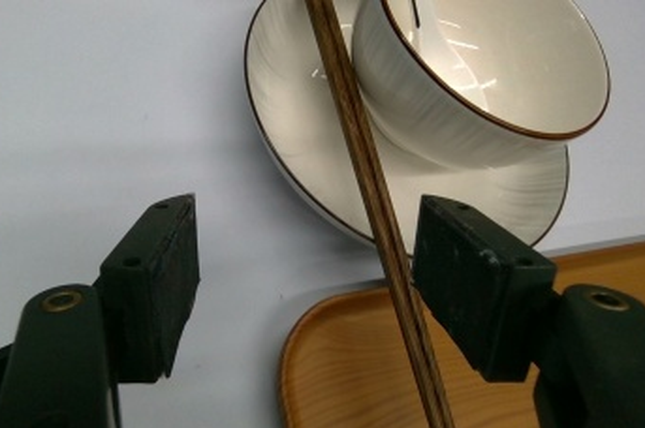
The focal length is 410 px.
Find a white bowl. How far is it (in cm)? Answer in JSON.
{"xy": [486, 81], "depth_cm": 20.7}
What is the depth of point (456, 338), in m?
0.089
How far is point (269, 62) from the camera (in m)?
0.203
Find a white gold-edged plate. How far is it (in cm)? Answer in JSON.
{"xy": [516, 192], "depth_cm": 21.7}
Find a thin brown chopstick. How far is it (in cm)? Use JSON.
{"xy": [343, 81], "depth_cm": 17.8}
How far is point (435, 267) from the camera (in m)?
0.096
